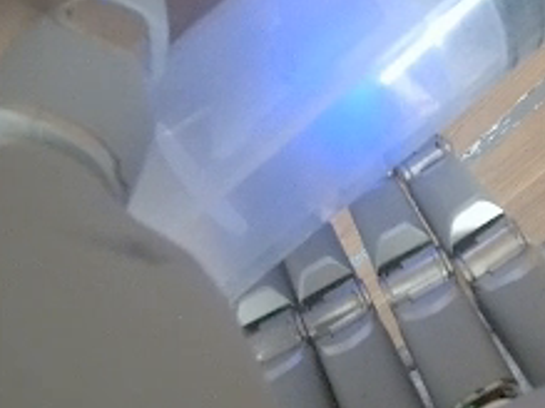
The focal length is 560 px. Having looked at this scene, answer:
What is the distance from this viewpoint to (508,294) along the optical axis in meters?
0.102

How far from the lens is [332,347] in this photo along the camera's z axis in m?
0.115

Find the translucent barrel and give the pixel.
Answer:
[327, 68]

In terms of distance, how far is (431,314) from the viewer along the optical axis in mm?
108

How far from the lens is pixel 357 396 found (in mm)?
108

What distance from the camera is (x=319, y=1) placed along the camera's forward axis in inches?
4.21

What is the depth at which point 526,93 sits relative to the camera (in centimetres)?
24.0

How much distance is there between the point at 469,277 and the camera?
109 mm
